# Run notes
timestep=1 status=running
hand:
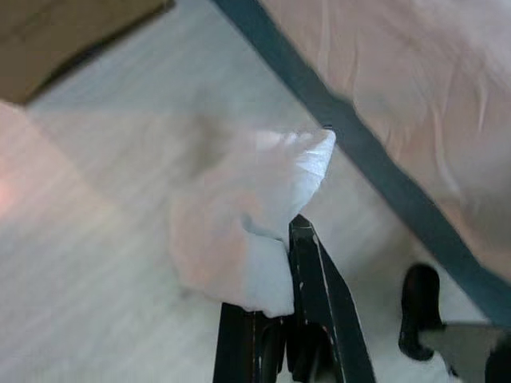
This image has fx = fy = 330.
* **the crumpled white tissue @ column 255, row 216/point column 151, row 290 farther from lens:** point column 151, row 290
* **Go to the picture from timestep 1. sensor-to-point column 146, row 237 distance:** 26.5 inches
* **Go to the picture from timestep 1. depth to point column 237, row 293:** 2.5 inches
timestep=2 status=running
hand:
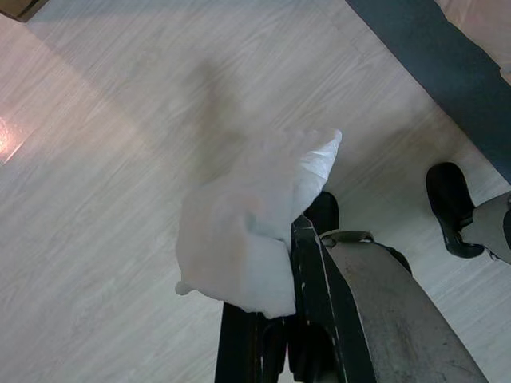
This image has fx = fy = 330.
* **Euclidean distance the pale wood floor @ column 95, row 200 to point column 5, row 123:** 9.5 inches
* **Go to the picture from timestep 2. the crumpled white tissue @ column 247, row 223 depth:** 2.7 inches
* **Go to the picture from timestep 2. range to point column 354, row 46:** 23.6 inches
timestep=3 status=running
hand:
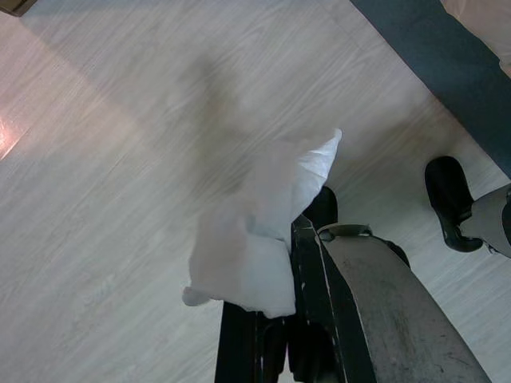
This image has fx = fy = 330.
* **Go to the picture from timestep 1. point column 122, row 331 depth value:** 26.0 inches
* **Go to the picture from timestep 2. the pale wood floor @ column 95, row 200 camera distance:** 26.3 inches
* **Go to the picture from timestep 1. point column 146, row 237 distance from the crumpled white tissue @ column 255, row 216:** 25.5 inches
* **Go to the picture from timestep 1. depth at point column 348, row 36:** 15.1 inches
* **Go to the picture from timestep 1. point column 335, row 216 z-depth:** 26.5 inches
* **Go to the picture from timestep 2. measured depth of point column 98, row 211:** 26.4 inches
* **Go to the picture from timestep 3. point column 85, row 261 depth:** 26.9 inches
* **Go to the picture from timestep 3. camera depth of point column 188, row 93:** 24.7 inches
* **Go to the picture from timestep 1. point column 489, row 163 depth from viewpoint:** 13.2 inches
